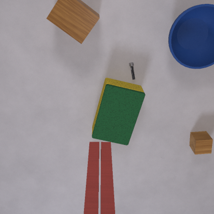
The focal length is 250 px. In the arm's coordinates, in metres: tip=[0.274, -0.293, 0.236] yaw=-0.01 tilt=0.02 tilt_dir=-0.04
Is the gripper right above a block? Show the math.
Block: pixel (73, 16)
Where the gripper would land: (98, 41)
Error right in the image ~ -0.032 m
Error up in the image ~ 0.043 m
Image right, in the arm's axes = (cos(yaw), sin(yaw)) = (cos(-0.01), sin(-0.01)) = (1.000, -0.010)
Image up, in the arm's axes = (-sin(yaw), cos(yaw)) = (0.010, 1.000)
Move = error right * image right + error up * image up = -0.032 * (1.000, -0.010) + 0.043 * (0.010, 1.000) = (-0.032, 0.043) m
Goal = tip + move = (0.274, -0.293) + (-0.032, 0.043) = (0.242, -0.250) m
Length of the move = sqrt((-0.032)**2 + 0.043**2) = 0.054 m
Lined up (within 0.02 m)? 0.054 >= 0.02, so no
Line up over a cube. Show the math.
Cube: pixel (200, 142)
Where the gripper would land: (98, 41)
Error right in the image ~ 0.180 m
Error up in the image ~ -0.169 m
Image right, in the arm's axes = (cos(yaw), sin(yaw)) = (cos(-0.01), sin(-0.01)) = (1.000, -0.010)
Image up, in the arm's axes = (-sin(yaw), cos(yaw)) = (0.010, 1.000)
Move = error right * image right + error up * image up = 0.180 * (1.000, -0.010) + (-0.169) * (0.010, 1.000) = (0.178, -0.171) m
Goal = tip + move = (0.274, -0.293) + (0.178, -0.171) = (0.452, -0.464) m
Length of the move = sqrt(0.178**2 + (-0.171)**2) = 0.247 m
Already lined up (within 0.02 m)? 0.247 >= 0.02, so no
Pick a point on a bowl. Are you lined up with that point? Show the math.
Bowl: pixel (201, 36)
Where the gripper would land: (98, 41)
Error right in the image ~ 0.161 m
Error up in the image ~ 0.010 m
Image right, in the arm's axes = (cos(yaw), sin(yaw)) = (cos(-0.01), sin(-0.01)) = (1.000, -0.010)
Image up, in the arm's axes = (-sin(yaw), cos(yaw)) = (0.010, 1.000)
Move = error right * image right + error up * image up = 0.161 * (1.000, -0.010) + 0.010 * (0.010, 1.000) = (0.161, 0.008) m
Goal = tip + move = (0.274, -0.293) + (0.161, 0.008) = (0.435, -0.285) m
Length of the move = sqrt(0.161**2 + 0.008**2) = 0.161 m
Lined up (within 0.02 m)? 0.161 >= 0.02, so no
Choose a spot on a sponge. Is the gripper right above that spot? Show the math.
Sponge: pixel (117, 111)
Where the gripper would land: (98, 41)
Error right in the image ~ 0.032 m
Error up in the image ~ -0.106 m
Image right, in the arm's axes = (cos(yaw), sin(yaw)) = (cos(-0.01), sin(-0.01)) = (1.000, -0.010)
Image up, in the arm's axes = (-sin(yaw), cos(yaw)) = (0.010, 1.000)
Move = error right * image right + error up * image up = 0.032 * (1.000, -0.010) + (-0.106) * (0.010, 1.000) = (0.031, -0.106) m
Goal = tip + move = (0.274, -0.293) + (0.031, -0.106) = (0.305, -0.399) m
Length of the move = sqrt(0.031**2 + (-0.106)**2) = 0.110 m
Lined up (within 0.02 m)? 0.110 >= 0.02, so no
